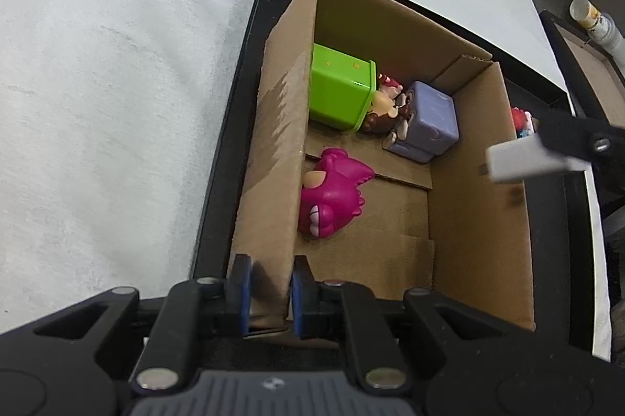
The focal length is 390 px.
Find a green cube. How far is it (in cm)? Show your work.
Position in the image: (341, 90)
Opposite edges: (326, 124), (348, 55)
Size in pixels = sqrt((348 - 326)^2 + (124 - 55)^2) = 72 px
True size ≈ 4.9 cm
Distance = focal length * true size / size in pixels = 390 * 4.9 / 72 = 26.5 cm
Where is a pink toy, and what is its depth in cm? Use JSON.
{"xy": [329, 201], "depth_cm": 22.1}
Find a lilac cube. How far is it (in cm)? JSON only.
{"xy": [423, 135], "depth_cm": 27.0}
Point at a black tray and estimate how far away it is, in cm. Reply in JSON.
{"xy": [557, 201], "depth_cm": 36.8}
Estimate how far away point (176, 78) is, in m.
0.272
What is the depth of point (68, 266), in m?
0.204
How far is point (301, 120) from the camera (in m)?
0.164
